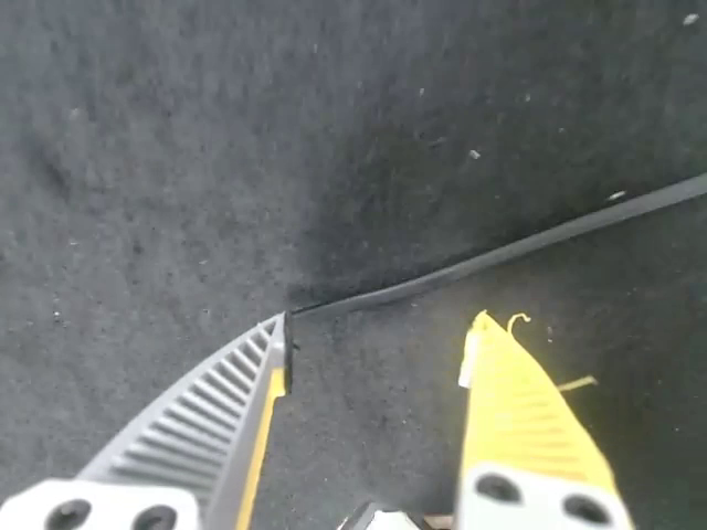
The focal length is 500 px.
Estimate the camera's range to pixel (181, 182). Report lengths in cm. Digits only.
13.1
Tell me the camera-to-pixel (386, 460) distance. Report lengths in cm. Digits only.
16.6
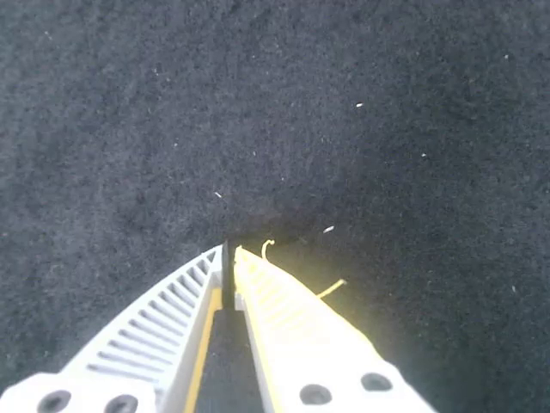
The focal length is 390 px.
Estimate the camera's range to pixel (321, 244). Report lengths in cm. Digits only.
13.5
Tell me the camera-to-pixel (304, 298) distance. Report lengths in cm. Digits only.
10.0
